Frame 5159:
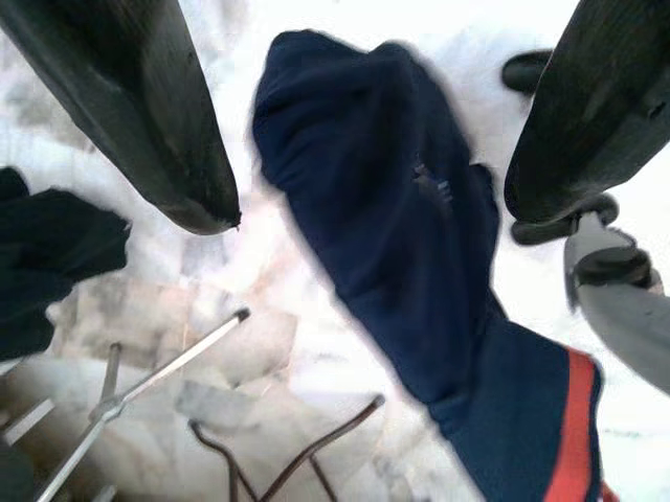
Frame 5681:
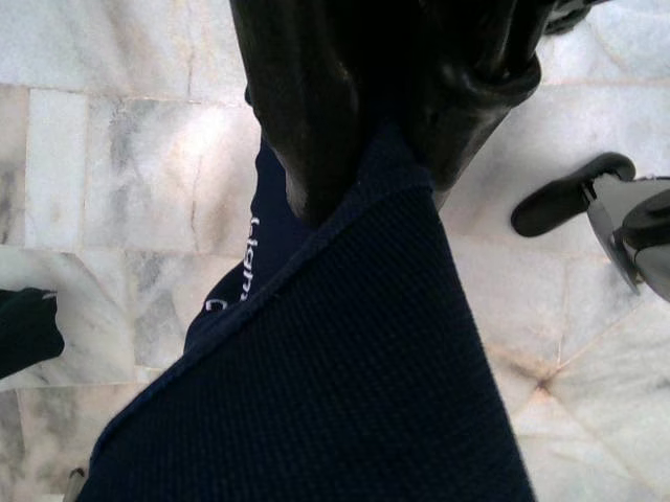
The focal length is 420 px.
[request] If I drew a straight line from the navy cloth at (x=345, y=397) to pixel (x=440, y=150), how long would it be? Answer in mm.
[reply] 41 mm
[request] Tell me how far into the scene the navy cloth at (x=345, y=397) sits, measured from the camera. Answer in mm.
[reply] 56 mm
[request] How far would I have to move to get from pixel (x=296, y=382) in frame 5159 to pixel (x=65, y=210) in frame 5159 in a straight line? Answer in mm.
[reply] 661 mm
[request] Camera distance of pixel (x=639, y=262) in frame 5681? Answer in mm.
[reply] 360 mm
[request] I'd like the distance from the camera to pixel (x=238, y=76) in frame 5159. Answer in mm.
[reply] 814 mm
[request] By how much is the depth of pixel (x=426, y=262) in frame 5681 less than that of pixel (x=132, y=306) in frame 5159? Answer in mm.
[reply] 1024 mm
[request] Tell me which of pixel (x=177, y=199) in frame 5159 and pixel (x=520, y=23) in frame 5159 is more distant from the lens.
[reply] pixel (x=520, y=23) in frame 5159
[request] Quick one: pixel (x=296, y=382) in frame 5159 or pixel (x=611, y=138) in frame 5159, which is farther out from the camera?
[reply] pixel (x=296, y=382) in frame 5159
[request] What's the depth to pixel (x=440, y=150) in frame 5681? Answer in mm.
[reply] 66 mm
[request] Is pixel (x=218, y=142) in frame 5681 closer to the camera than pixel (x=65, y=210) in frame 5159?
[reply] yes
